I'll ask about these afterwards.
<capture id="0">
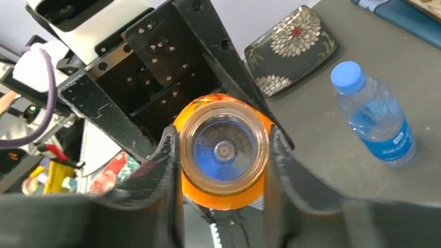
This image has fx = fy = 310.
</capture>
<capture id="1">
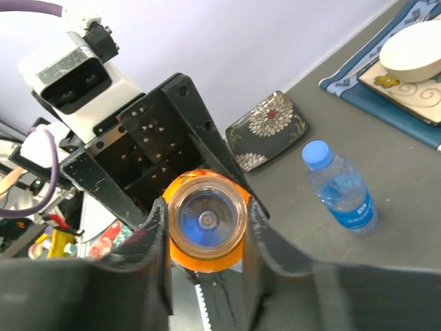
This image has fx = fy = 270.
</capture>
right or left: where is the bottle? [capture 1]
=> right
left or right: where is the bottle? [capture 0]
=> right
